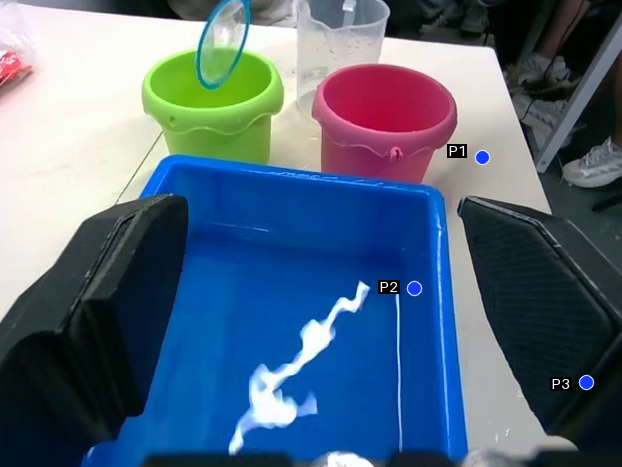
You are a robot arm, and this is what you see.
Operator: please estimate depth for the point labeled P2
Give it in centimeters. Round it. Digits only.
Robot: 26
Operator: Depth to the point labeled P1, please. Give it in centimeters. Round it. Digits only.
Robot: 42
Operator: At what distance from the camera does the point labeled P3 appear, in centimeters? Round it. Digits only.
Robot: 6
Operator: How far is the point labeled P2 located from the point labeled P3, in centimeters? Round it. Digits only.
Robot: 20
